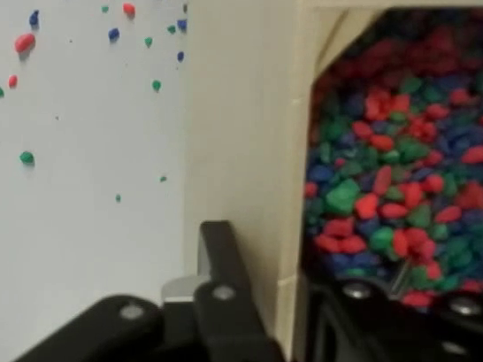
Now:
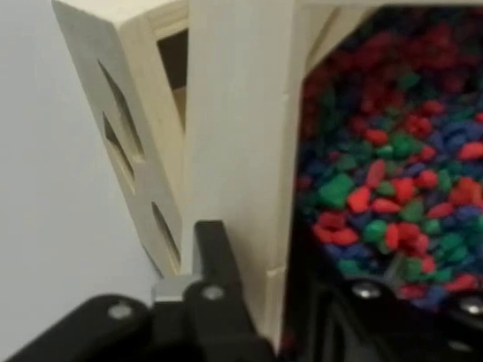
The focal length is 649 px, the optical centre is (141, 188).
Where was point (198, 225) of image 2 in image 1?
on the gripper
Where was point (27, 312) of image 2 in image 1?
out of view
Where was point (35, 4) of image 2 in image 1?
out of view
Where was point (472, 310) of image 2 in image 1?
on the gripper
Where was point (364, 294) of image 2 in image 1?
on the gripper
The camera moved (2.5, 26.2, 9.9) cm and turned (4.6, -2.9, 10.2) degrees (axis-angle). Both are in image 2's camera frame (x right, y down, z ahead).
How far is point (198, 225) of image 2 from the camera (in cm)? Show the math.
Same point in image 1: it moves with the camera, so can't triangulate
Estimated depth ≈ 16.3 cm
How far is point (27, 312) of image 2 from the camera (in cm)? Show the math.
Same point in image 1: out of view, so can't triangulate
Estimated depth ≈ 35.9 cm
